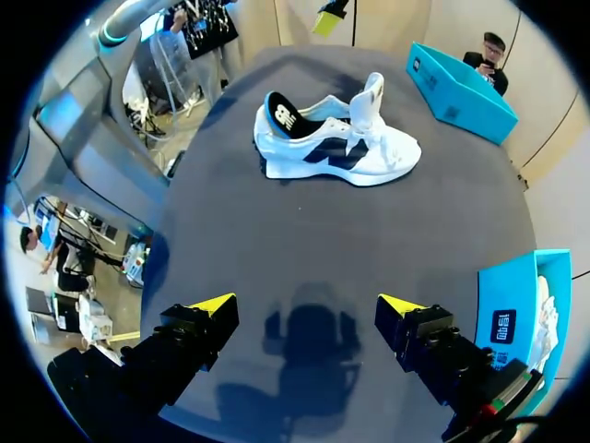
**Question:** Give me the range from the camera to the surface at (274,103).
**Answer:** 23 cm

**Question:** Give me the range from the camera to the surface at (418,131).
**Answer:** 37 cm

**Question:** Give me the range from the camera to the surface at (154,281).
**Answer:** 28 cm

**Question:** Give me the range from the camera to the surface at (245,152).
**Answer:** 36 cm

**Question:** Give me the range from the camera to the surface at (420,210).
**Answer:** 30 cm

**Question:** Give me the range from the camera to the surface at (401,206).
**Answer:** 30 cm

